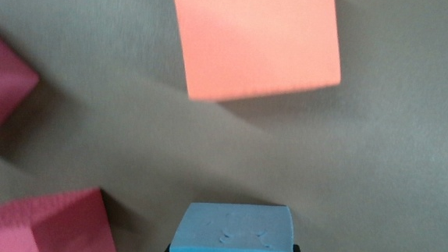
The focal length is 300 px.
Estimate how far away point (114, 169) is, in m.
0.188
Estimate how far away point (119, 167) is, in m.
0.188
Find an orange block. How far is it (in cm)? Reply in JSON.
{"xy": [257, 24], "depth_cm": 11.1}
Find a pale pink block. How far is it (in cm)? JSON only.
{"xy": [58, 248], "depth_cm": 14.6}
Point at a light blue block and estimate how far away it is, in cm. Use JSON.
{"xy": [231, 250], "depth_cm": 13.2}
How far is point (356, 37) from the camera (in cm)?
17.0
